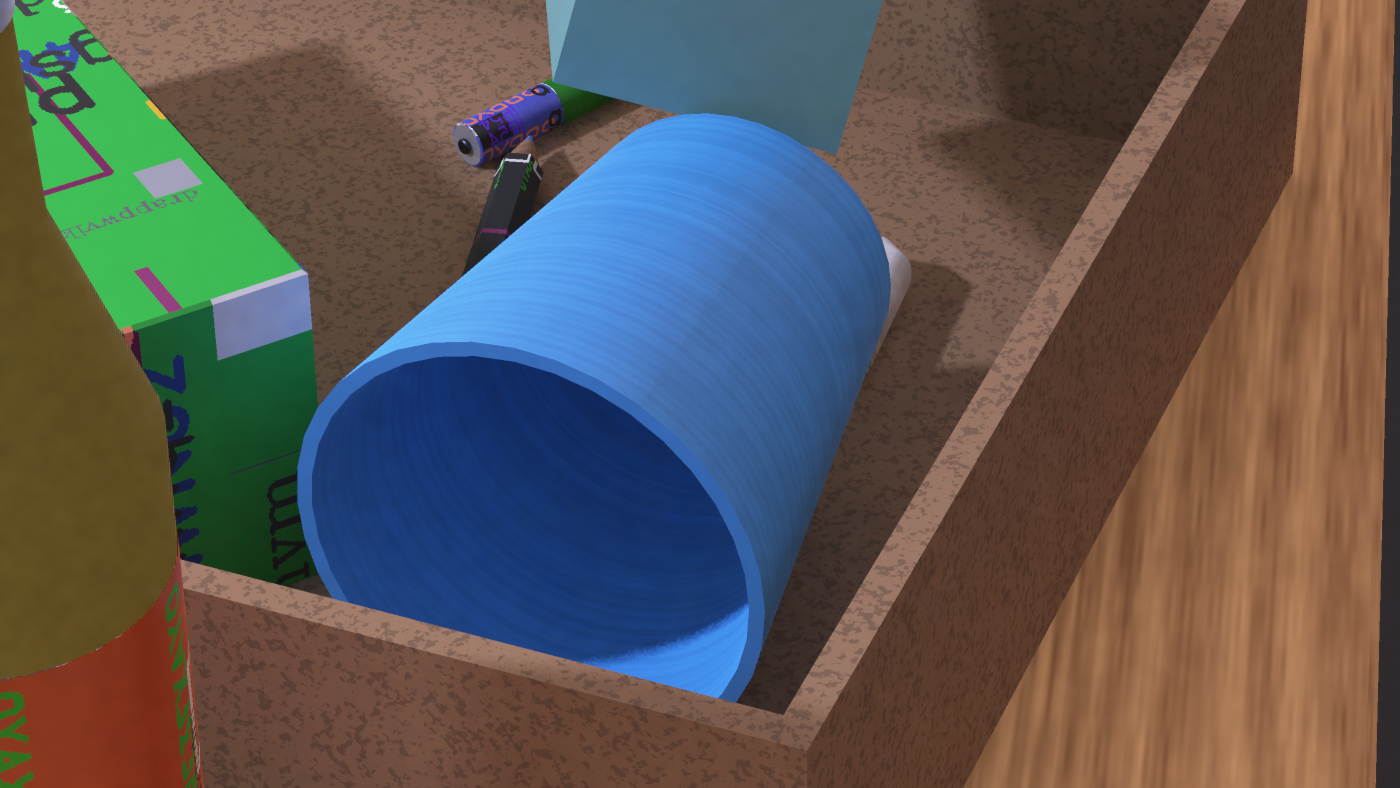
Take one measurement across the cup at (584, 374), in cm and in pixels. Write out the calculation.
True span ≈ 8.2 cm
Edges: (419, 313), (830, 467)
Span in the image = sqrt((830 - 419)^2 + (467 - 313)^2) = 439 px
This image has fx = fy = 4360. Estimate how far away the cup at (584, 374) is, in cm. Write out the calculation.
Distance = focal length * true span / span in the image = 4360 * 8.2 / 439 = 81.4 cm
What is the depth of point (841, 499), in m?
0.869
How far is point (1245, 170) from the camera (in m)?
0.918
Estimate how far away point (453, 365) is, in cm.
82.7
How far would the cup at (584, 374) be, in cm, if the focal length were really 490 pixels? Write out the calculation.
Distance = focal length * true span / span in the image = 490 * 8.2 / 439 = 9.2 cm
